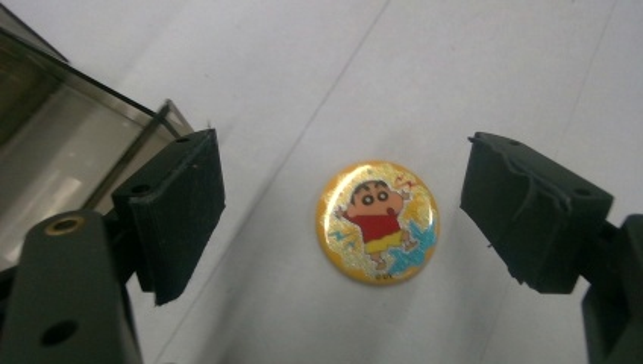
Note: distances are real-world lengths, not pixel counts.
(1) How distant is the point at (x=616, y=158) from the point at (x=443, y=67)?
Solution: 7.6 centimeters
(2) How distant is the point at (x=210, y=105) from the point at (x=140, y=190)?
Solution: 7.6 centimeters
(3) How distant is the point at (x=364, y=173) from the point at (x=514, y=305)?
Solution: 6.8 centimeters
